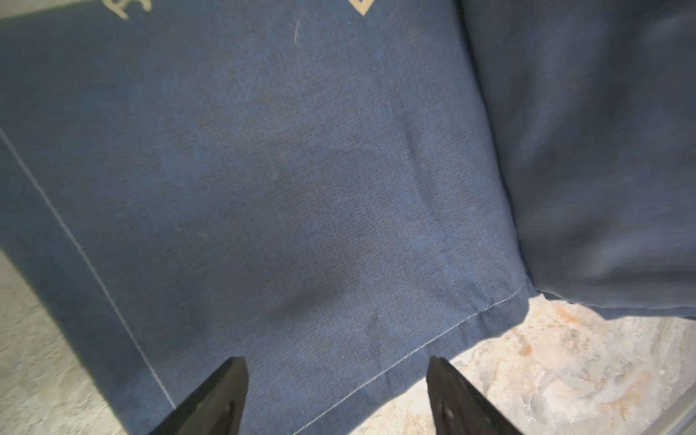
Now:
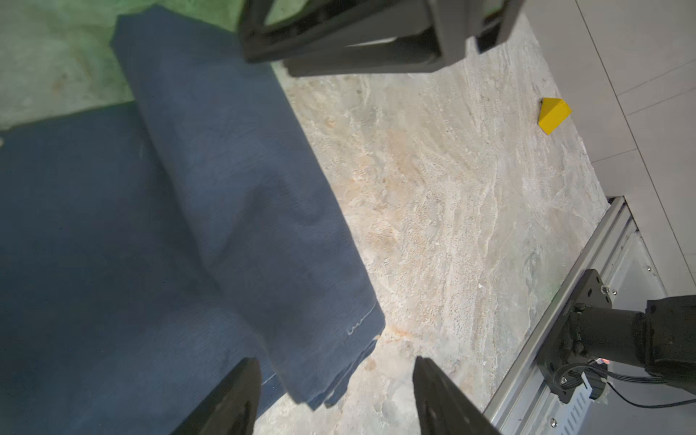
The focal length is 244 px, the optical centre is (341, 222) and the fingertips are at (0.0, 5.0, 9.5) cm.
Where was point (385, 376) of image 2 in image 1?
[540, 366]
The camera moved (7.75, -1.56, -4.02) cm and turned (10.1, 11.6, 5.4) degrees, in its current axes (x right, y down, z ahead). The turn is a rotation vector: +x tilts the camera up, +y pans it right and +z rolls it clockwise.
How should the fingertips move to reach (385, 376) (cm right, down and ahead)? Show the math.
Match in image 1: (540, 366)
Lens distortion: small
Corrected for the turn = (540, 366) rotated by (-10.1, -11.6, -5.4) degrees = (498, 387)
Parallax in x = 498 - 385 = 113 px
Pixels from centre = 498 - 341 = 157 px
Depth = (focal length * move right - pixels from centre * move ahead) / parallax = (244 * 7.75 - 157 * (-4.02)) / 113 = (1891 - (-631.14)) / 113 = 2522.14 / 113 = 22.3 cm
Right of the camera: about 4.0 cm
Down from the camera: about 13.2 cm
From the fingertips = (right, down, depth) - fingertips = (4.0, 13.2, 22.3) - (0.0, 5.0, 9.5) = (4.0, 8.2, 12.8) cm
Between the fingers? no
